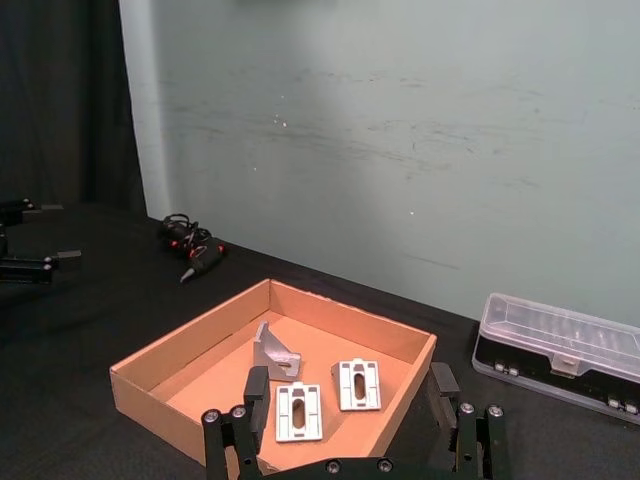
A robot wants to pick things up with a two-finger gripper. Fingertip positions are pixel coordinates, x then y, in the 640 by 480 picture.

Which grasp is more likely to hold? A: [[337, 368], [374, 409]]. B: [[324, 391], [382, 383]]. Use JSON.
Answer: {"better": "B", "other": "slips"}

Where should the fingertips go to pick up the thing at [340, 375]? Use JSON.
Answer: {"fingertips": [[323, 389], [386, 386]]}

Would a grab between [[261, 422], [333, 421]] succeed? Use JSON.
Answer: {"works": true}

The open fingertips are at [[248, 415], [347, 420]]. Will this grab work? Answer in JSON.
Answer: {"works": true}

